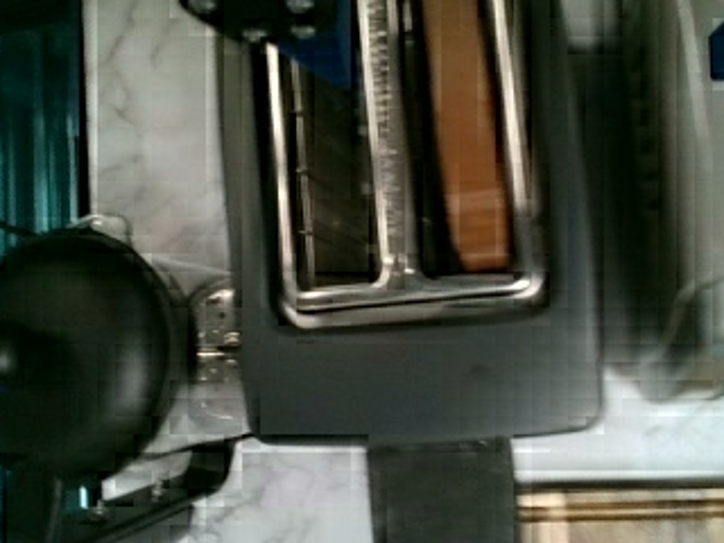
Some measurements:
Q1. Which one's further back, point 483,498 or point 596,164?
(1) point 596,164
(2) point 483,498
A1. 1

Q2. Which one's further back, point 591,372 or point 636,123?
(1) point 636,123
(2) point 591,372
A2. 1

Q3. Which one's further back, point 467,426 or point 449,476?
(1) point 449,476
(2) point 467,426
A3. 1

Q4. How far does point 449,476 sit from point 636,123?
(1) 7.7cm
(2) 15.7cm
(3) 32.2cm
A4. 2

